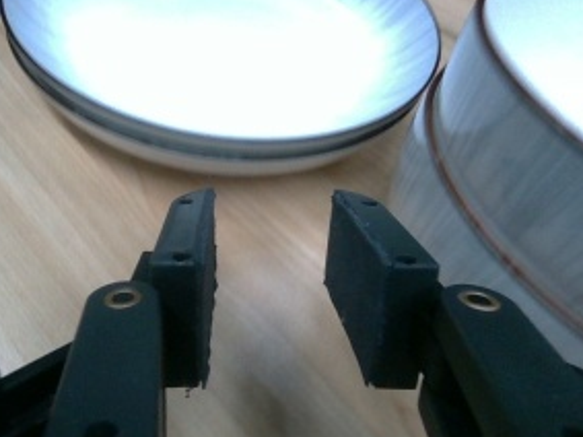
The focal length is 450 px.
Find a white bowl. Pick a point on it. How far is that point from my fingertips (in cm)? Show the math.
Where the fingertips would meet: at (263, 233), depth ≈ 11.2 cm
White bowl: at (239, 66), depth ≈ 20.9 cm
Ahead = object depth − fingertip depth = 20.9 − 11.2 = 9.7 cm
Right of the fingertips ≈ -0.3 cm
Down from the fingertips ≈ -7.2 cm
Straight-line distance = √(ahead² + right² + down²) = √(9.7² + (-0.3)² + (-7.2)²) = 12.1 cm
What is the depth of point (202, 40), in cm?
21.8
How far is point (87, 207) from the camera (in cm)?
16.1
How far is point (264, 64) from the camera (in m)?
0.211
